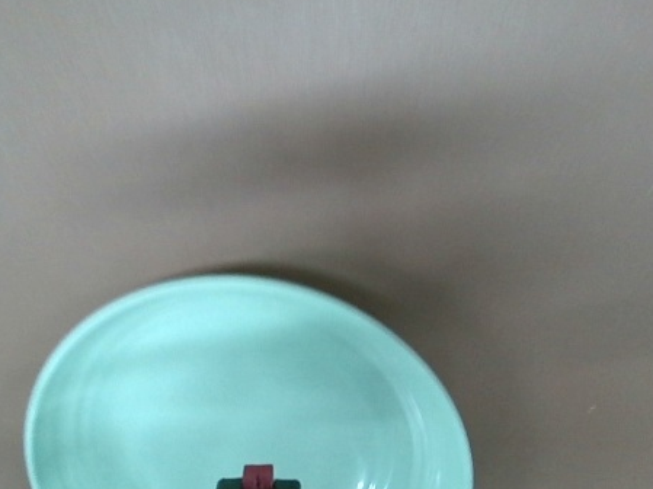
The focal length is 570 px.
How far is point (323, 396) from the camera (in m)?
0.252
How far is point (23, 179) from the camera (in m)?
0.233
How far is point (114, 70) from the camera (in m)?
0.215
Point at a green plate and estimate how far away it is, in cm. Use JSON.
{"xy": [198, 379], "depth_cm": 25.5}
